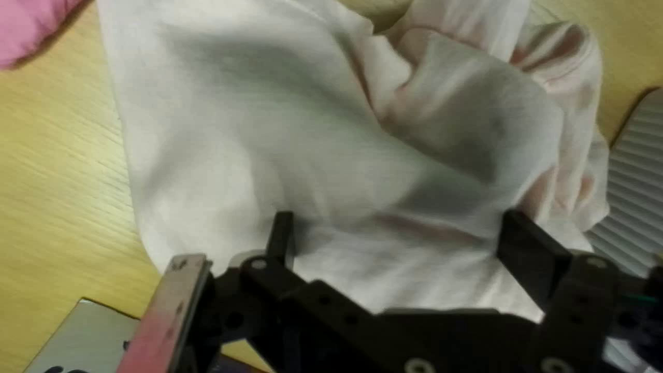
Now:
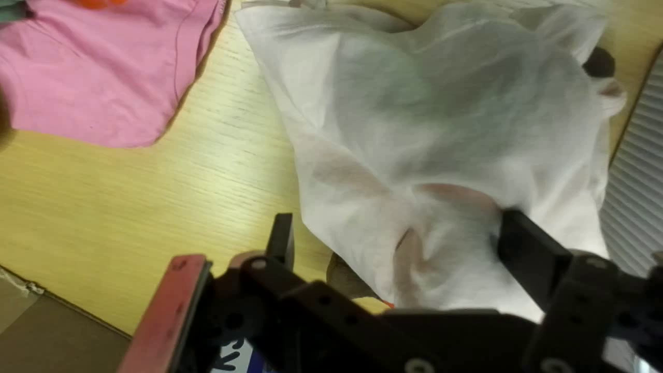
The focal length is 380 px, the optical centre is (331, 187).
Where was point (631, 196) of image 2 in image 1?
[604, 247]
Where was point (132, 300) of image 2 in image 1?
out of view
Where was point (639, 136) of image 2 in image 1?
[617, 183]
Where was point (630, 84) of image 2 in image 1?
[611, 127]
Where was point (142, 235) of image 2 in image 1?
out of view
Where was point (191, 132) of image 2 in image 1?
[76, 64]
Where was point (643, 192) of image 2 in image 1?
[619, 244]
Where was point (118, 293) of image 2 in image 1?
out of view
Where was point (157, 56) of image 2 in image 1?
out of view
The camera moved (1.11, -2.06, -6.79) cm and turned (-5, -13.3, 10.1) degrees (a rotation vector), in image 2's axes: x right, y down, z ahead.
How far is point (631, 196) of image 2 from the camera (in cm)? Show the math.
Match in image 1: (604, 247)
Lens distortion: small
Without the rotation = (604, 247) rotated by (5, 13.3, -10.1) degrees = (771, 155)
Parallax in x = 771 − 631 = 140 px
Pixels from centre = 771 − 331 = 440 px
Depth = (focal length × move right − pixels from centre × move ahead) ÷ parallax = (380 × 1.11 − 440 × (-6.79)) ÷ 140 = (421.8 − (-2987.6)) ÷ 140 = 3409.4 ÷ 140 = 24.4 cm
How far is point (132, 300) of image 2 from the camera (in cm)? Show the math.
Match in image 1: out of view, so can't triangulate
Depth ≈ 35.4 cm
